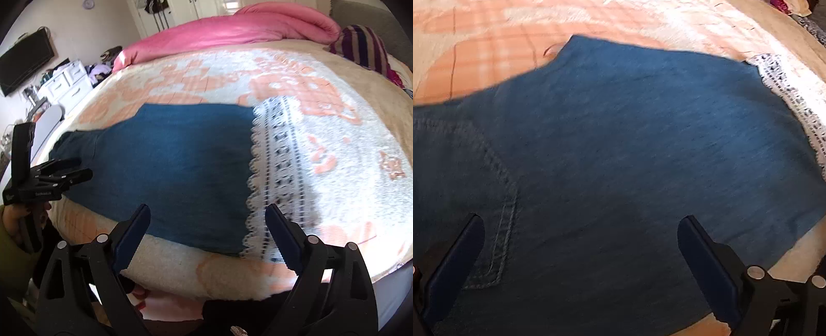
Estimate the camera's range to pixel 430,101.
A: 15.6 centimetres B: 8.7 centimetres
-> A
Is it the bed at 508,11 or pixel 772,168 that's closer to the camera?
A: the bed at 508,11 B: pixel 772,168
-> B
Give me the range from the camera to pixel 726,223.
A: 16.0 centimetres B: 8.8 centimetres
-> A
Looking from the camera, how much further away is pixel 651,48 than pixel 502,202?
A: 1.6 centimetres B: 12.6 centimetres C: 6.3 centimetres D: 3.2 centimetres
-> B
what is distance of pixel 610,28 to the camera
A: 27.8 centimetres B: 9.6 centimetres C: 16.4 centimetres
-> A
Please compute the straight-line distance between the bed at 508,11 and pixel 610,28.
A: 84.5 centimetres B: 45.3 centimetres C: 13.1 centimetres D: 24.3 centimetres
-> C
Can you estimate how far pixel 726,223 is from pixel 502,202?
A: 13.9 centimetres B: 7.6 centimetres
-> A
